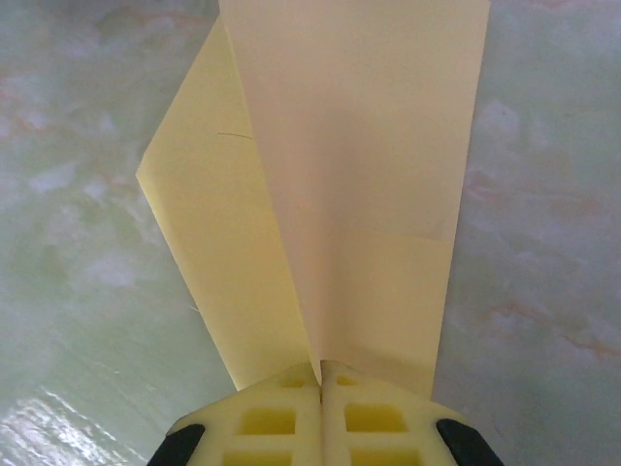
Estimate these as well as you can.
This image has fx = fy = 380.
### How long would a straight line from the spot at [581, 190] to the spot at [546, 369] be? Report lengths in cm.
Around 5.6 cm

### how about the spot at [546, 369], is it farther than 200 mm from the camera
No

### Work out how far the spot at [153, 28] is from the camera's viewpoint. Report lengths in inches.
Around 5.5 in

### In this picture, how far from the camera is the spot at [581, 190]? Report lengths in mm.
Around 116 mm

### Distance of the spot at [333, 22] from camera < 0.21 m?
Yes

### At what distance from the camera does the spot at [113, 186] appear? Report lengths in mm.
Around 117 mm

